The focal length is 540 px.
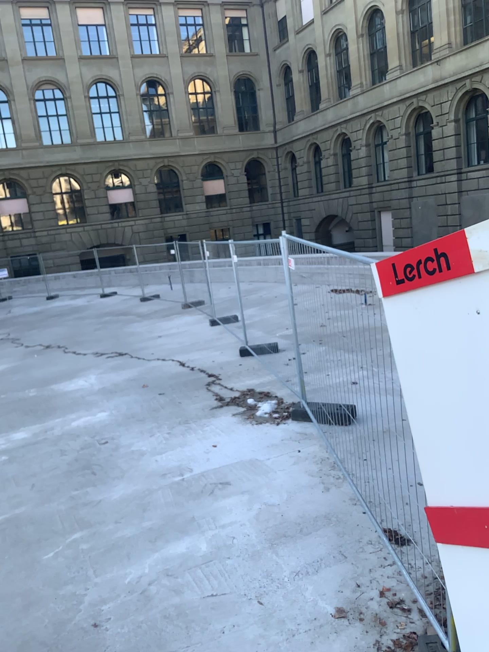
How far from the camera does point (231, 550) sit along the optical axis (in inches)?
147

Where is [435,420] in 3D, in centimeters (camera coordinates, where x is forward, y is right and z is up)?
(205, 72, -38)

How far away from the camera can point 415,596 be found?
3150 mm

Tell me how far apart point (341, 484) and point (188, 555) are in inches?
55.1

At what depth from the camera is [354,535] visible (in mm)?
3793

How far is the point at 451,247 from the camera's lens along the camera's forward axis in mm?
1868

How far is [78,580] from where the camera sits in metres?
3.62

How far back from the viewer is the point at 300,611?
3164 mm

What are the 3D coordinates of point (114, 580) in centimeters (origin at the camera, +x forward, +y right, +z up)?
(357, -84, -172)

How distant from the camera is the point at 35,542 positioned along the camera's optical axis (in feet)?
13.5

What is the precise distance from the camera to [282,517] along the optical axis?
13.3 feet

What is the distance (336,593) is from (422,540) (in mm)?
768

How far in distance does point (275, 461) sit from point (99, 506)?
1550 millimetres

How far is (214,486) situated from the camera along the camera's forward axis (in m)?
4.58

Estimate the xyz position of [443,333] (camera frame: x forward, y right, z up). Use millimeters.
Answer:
(1978, 726, -54)
